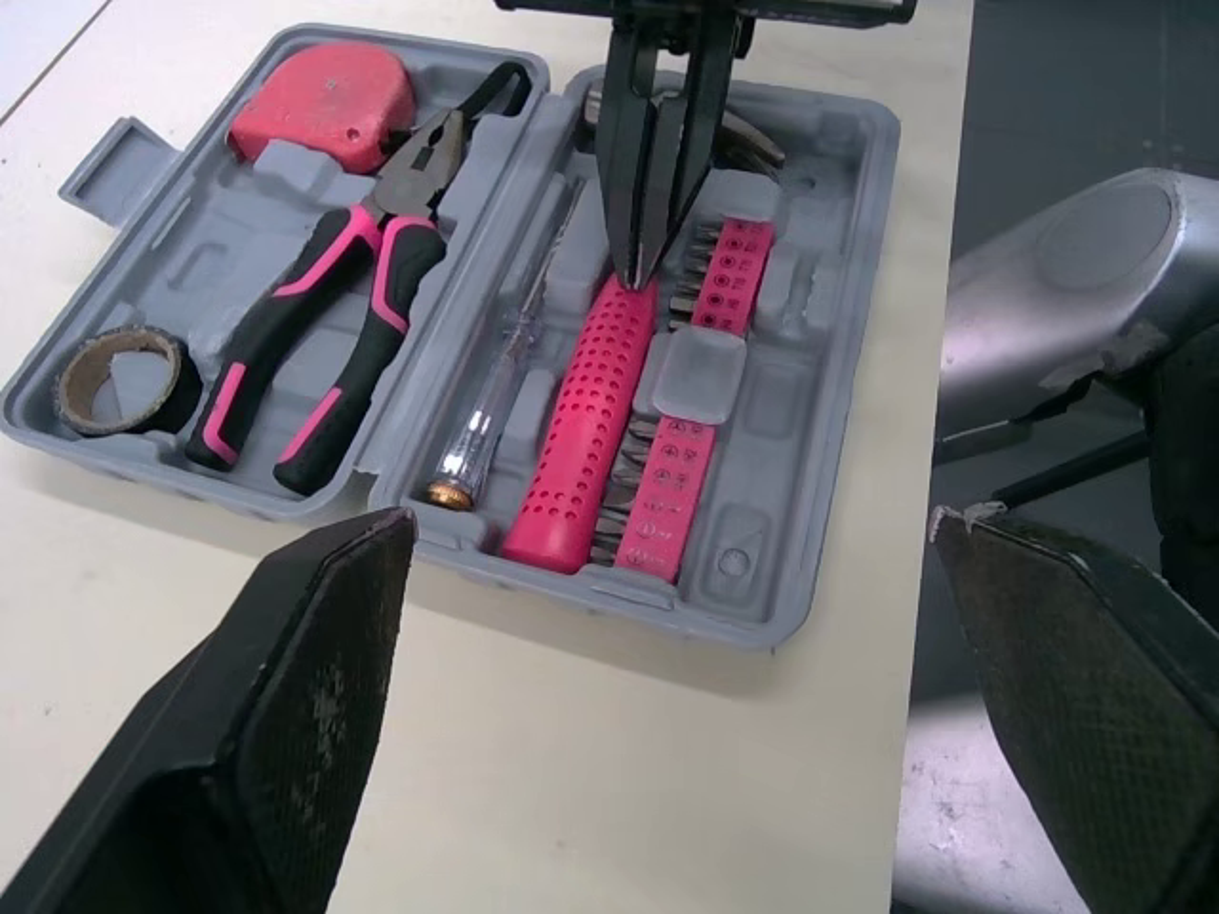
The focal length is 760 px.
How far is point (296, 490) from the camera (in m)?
0.211
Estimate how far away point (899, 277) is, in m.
0.245
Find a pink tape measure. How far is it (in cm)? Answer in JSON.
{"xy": [303, 117], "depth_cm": 27.3}
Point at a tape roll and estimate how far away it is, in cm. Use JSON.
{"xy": [124, 376], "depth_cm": 23.7}
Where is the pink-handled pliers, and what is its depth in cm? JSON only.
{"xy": [397, 292], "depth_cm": 23.6}
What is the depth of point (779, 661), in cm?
19.2
